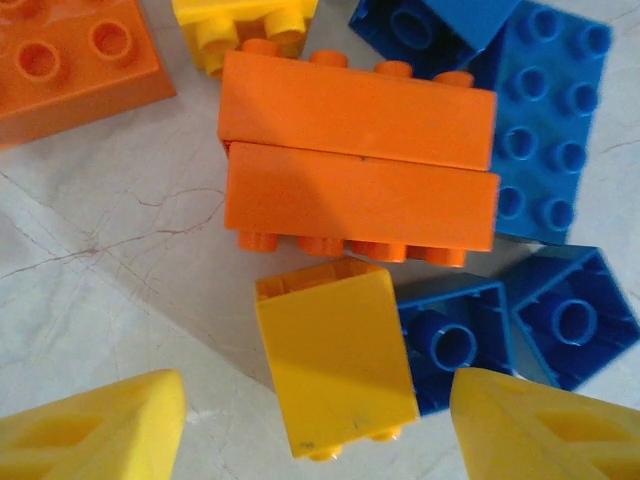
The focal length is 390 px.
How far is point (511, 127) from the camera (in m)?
0.103
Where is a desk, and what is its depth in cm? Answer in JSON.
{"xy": [110, 250], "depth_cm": 11.1}
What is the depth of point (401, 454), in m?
0.127
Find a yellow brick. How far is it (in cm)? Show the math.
Position in the image: (335, 365)
Endpoints: (272, 374), (403, 342)
Apparent size = √((403 - 272)² + (374 - 342)²) = 135 px
True size ≈ 3.1 cm
Depth = focal length × true size / apparent size = 390 × 3.1 / 135 = 9.0 cm
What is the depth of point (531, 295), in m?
0.107
